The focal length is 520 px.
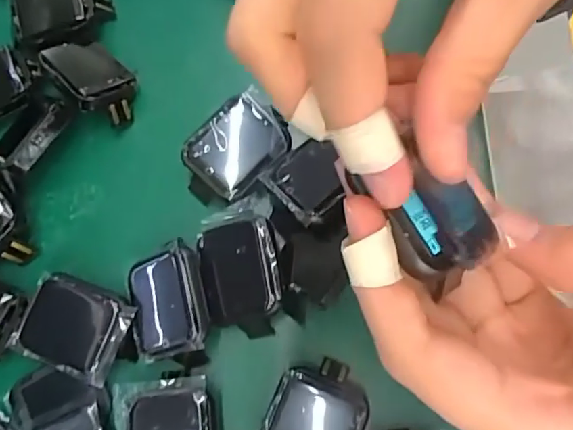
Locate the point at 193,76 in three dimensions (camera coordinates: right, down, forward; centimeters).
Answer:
(-4.7, -7.0, 26.0)

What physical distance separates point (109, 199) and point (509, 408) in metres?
0.192

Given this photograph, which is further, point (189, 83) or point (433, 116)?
point (189, 83)

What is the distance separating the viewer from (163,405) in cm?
20.5

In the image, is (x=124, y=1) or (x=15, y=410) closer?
(x=15, y=410)

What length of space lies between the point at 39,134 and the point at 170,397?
13.1 cm

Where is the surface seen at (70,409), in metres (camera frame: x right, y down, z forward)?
(-0.090, 0.081, 0.216)

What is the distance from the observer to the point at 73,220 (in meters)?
0.245

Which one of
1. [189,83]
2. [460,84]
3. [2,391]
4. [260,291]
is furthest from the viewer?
[189,83]

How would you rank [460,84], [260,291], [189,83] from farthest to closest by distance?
[189,83]
[260,291]
[460,84]

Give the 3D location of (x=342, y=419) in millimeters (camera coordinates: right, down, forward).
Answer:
(21, 78, 198)

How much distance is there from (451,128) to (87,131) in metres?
0.186

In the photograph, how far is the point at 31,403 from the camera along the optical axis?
22.4 cm

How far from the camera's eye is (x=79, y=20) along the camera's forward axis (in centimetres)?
25.2

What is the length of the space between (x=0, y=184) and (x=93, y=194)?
0.040 metres

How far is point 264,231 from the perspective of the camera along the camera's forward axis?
212 mm

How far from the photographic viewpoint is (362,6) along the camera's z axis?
10.6cm

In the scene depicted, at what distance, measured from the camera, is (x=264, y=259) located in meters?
0.209

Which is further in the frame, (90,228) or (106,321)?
(90,228)

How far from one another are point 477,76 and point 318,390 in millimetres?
131

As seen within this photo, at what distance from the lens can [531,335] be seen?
0.156 m

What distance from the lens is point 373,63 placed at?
0.366ft

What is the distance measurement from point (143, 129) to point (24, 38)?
75 millimetres
